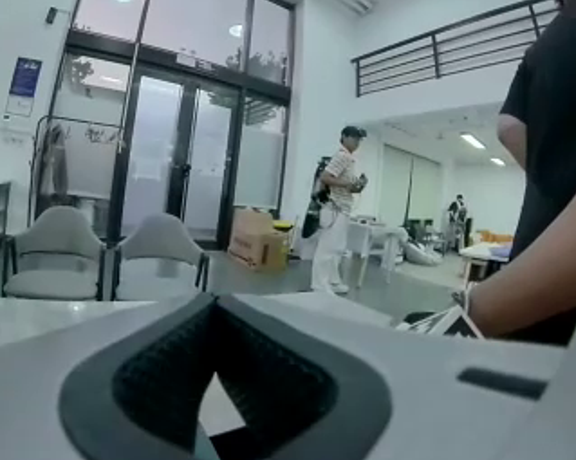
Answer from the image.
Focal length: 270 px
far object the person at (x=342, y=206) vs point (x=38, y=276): the person at (x=342, y=206)
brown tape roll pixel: not visible
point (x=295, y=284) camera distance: 11.3 feet
